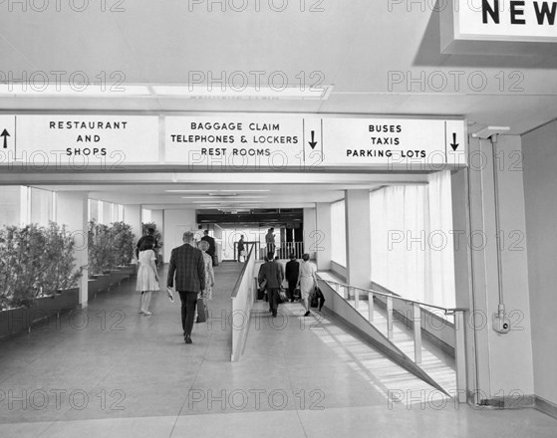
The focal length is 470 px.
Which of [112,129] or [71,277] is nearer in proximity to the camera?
[112,129]

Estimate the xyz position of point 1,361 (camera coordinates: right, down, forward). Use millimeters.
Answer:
(-3634, 1877, 6258)

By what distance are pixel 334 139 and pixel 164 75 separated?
4.58 feet

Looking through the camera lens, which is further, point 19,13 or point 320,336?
point 320,336

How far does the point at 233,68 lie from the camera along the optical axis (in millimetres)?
3135

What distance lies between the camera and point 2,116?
3636 mm

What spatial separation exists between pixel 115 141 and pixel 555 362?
172 inches

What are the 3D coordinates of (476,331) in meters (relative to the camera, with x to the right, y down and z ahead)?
(2.01, 1.14, 4.75)

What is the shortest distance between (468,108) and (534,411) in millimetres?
2996

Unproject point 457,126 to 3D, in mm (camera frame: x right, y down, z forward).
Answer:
(1523, -782, 4008)

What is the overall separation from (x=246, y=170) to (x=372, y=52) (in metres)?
1.33

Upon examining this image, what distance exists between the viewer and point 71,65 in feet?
10.0

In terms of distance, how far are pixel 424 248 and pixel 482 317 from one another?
16.1ft

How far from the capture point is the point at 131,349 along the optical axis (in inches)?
269

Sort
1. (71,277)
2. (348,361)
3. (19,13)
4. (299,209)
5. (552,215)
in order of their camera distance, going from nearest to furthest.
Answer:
(19,13) < (552,215) < (348,361) < (71,277) < (299,209)

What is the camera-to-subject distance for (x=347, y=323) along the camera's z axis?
10.1 m

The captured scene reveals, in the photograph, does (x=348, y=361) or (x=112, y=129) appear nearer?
(x=112, y=129)

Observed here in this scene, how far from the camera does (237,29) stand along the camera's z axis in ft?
8.54

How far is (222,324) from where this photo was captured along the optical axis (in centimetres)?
863

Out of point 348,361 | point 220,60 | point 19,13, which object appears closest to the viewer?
point 19,13

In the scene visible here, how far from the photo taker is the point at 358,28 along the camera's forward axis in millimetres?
2600

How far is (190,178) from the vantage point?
6777 millimetres

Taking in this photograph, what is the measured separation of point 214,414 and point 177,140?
2.53 m
